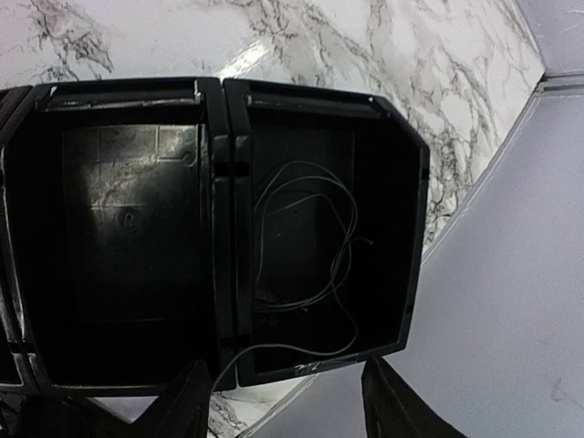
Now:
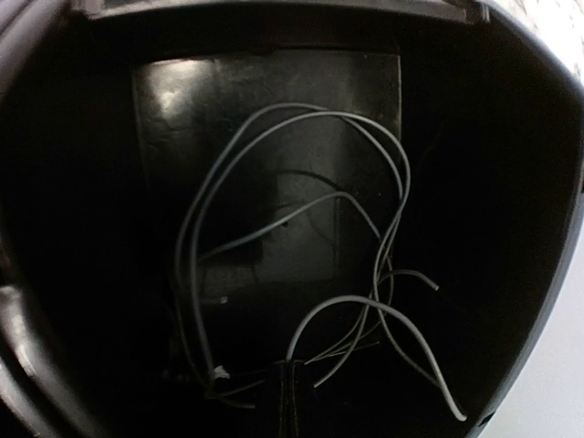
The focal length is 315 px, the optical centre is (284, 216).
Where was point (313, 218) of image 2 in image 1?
[309, 209]
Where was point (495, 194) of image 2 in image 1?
[392, 188]
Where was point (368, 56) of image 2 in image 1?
[339, 132]
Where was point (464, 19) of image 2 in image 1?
[379, 117]
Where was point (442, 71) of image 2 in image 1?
[372, 139]
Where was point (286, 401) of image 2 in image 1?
on the gripper
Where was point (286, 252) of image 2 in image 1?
[295, 226]
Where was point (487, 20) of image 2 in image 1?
[389, 117]
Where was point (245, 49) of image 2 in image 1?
[285, 125]
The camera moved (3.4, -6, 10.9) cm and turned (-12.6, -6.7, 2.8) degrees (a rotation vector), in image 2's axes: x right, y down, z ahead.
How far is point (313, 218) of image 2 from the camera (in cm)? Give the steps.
In image 1: (309, 209)
Lens distortion: small
Corrected for the turn = (309, 209) rotated by (12.6, 6.7, -2.8) degrees = (346, 135)
Shift in y = 135 - 218 = -83 px
Pixels from centre = 135 - 216 = -81 px
Depth = (focal length * move down - pixels from centre * move ahead) / shift = (315 * (-6) - (-81) * 10.9) / (-83) = (-1890 - (-882.9)) / (-83) = -1007.1 / (-83) = 12.1 cm
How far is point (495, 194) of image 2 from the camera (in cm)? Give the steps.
In image 1: (392, 188)
Lens distortion: too large to triangulate
Depth by eye ≈ 7.5 cm
